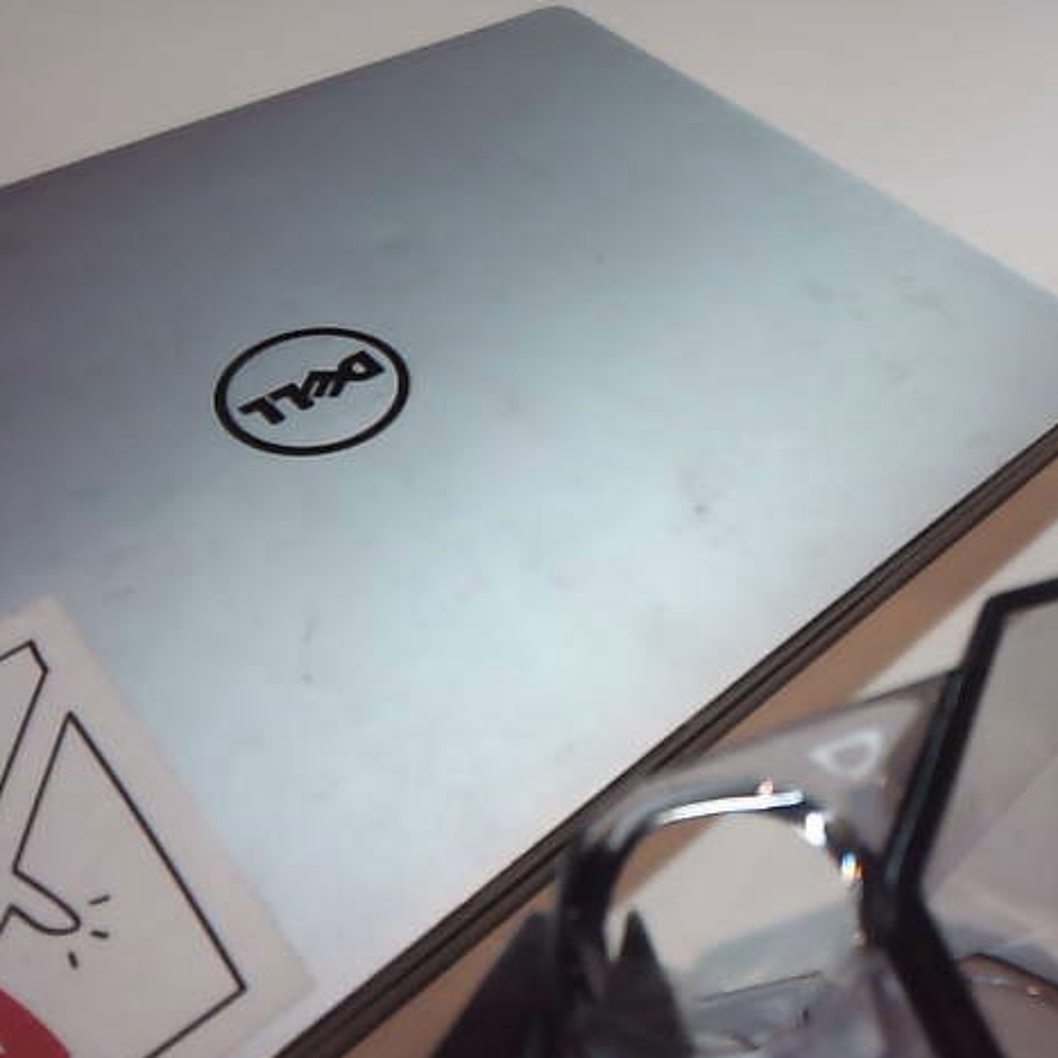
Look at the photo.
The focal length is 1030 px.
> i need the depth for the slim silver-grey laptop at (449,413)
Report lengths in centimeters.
The depth is 22.3 cm.
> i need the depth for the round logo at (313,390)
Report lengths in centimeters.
The depth is 22.5 cm.
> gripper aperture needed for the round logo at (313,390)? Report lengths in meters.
Looks like 0.040 m.
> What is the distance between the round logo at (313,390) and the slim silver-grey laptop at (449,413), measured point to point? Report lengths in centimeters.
Estimated: 3.0 cm.
